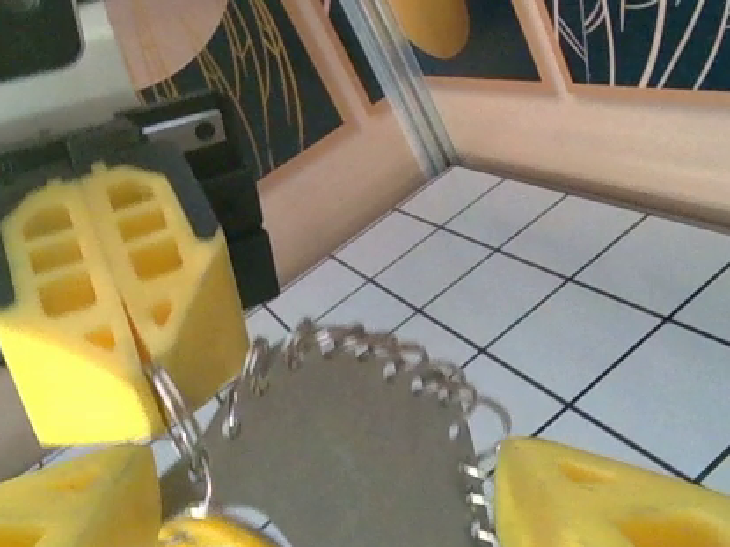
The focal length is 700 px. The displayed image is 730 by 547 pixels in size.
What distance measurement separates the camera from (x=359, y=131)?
0.885 m

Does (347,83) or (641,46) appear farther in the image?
(347,83)

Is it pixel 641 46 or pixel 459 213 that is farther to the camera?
pixel 459 213

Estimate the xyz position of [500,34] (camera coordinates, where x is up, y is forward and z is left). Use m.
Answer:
(0.238, 0.686, -0.134)

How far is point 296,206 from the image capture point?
34.44 inches

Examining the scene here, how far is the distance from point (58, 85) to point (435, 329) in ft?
1.611

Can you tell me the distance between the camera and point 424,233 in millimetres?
786

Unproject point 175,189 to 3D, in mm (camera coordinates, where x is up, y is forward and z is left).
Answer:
(19, 157, 44)

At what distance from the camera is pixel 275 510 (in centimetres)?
13.0

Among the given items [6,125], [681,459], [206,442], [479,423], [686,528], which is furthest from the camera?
[479,423]

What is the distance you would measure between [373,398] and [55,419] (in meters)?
0.064

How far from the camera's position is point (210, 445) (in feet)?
0.421

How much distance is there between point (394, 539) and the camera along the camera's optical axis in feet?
0.448

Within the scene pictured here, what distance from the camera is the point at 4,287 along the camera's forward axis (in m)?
0.134

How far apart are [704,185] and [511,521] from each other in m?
0.577

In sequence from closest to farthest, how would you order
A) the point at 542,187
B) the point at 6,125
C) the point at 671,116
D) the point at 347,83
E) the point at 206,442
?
the point at 206,442 < the point at 6,125 < the point at 671,116 < the point at 542,187 < the point at 347,83

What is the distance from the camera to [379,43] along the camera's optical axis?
33.19 inches

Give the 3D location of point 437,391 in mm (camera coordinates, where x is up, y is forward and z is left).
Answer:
(-25, 151, -15)

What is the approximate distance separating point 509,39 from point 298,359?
61.8 centimetres

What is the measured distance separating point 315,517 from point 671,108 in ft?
1.763

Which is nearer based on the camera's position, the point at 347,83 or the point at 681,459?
the point at 681,459

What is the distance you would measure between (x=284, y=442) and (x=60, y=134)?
0.103 meters

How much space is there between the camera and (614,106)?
62.0 centimetres
